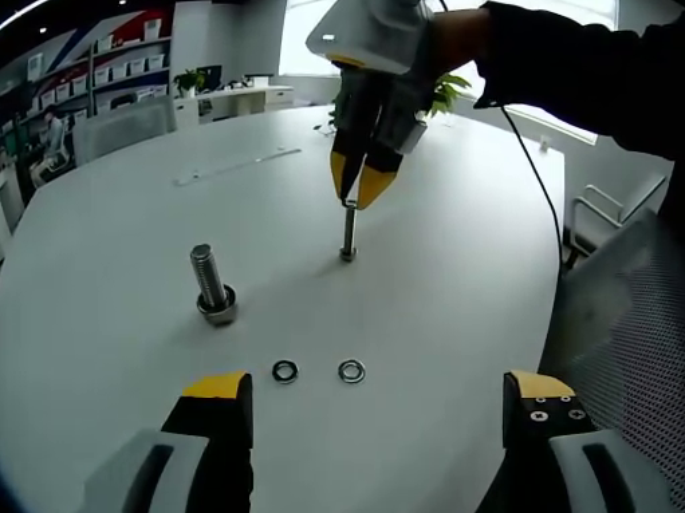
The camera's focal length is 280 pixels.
Operator: The point at 327,470 and the point at 507,232: how much farther off is the second one?
Robot: About 0.249 m further away.
Operator: How far is the point at 453,192 from me, looking through this camera?
Robot: Around 0.490 m.
Operator: In this picture, how far from the camera is the point at 350,249?
Robot: Close to 0.293 m.
